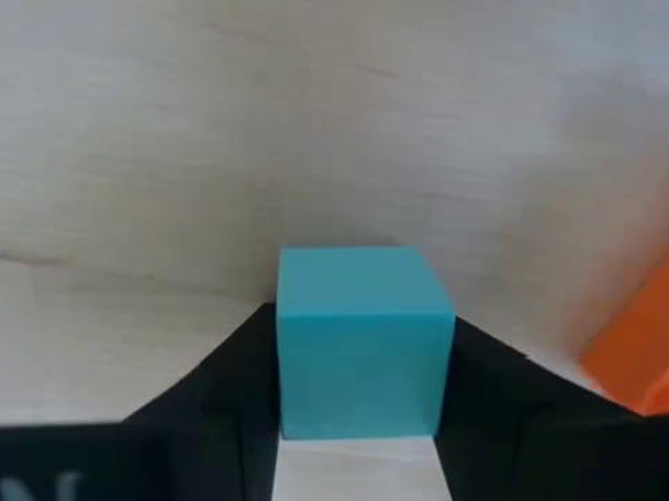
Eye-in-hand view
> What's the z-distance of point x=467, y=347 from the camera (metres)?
Roughly 0.082 metres.
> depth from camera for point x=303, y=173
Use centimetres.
It's about 9.7 centimetres away.
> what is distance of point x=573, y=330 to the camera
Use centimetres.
Maybe 11.8 centimetres.
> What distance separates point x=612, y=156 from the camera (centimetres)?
It's 10.2 centimetres away.
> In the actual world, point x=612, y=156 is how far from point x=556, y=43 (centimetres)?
Straight line: 2.8 centimetres.
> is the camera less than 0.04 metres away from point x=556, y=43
No.
